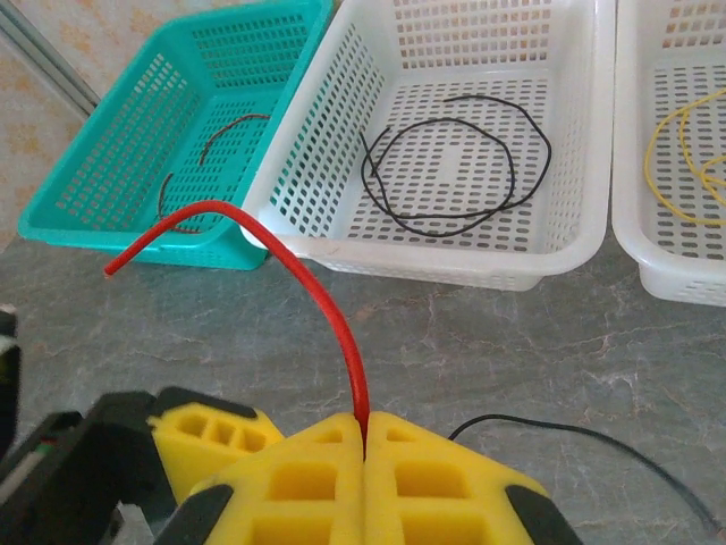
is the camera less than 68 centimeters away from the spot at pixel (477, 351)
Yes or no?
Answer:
Yes.
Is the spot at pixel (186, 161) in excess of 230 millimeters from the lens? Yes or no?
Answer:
Yes.
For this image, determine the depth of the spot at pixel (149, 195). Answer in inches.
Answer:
Approximately 21.8 inches.
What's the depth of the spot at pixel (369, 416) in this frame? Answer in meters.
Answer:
About 0.088 meters.
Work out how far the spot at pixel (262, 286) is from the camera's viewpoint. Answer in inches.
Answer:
Its depth is about 17.6 inches.
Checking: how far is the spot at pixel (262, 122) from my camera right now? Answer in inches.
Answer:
The camera is 22.8 inches from the spot at pixel (262, 122).
